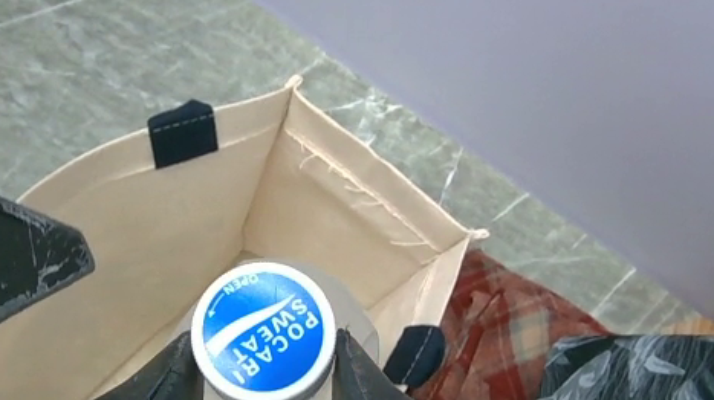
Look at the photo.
beverage bottle position in the image: 263,335
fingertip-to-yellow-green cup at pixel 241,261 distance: yellow-green cup not visible
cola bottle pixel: not in view
